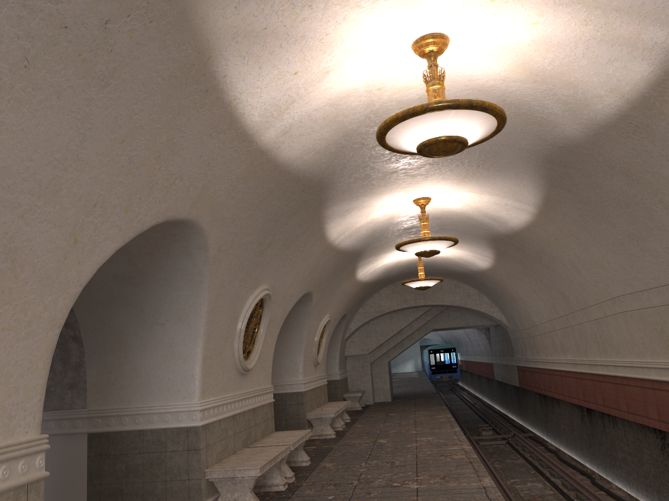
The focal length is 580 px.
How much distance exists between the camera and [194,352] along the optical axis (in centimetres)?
632

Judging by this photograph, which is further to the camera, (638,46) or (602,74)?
(602,74)

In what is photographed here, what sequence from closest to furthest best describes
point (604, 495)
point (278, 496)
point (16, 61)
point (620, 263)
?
point (16, 61) < point (278, 496) < point (620, 263) < point (604, 495)

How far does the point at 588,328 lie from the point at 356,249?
4.49 meters

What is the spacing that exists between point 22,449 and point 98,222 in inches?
57.3

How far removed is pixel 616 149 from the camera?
575 centimetres

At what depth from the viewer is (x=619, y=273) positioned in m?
8.10

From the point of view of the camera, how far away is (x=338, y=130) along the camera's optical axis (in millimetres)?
5868

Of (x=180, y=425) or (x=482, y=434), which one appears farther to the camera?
(x=482, y=434)

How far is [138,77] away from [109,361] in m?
4.02

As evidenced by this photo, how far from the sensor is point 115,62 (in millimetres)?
3188

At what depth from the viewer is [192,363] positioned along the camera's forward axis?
6.33m

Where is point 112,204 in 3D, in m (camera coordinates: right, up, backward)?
(-1.50, 0.31, -3.91)

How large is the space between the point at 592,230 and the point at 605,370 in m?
3.34

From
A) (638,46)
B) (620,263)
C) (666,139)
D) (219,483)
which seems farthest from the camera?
(620,263)

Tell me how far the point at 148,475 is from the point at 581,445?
969 centimetres

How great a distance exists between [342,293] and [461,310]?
8097mm

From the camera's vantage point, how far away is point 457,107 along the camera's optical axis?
160 inches

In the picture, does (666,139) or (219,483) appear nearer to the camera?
(666,139)

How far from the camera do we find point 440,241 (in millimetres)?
8884

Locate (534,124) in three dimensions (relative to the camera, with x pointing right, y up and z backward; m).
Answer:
(2.08, 1.32, -6.03)

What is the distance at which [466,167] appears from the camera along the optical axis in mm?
7787

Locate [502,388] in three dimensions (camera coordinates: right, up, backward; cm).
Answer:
(667, -550, -2306)
